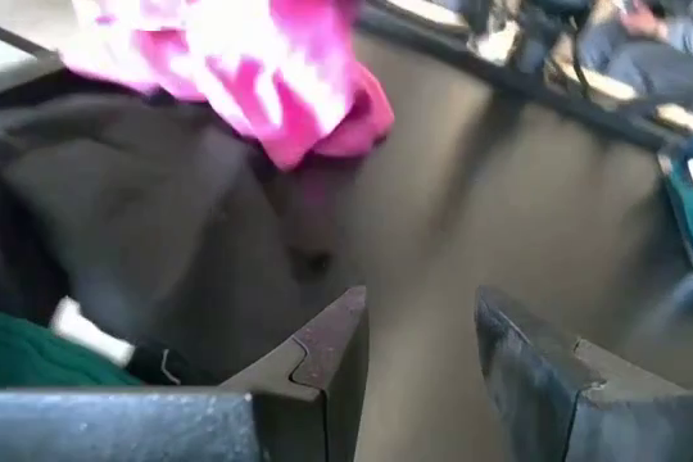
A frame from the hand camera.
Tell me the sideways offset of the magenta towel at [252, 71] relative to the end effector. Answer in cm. left: 11.5 cm
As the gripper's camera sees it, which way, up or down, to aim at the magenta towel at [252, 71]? up
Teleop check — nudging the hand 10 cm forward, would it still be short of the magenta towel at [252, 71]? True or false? true
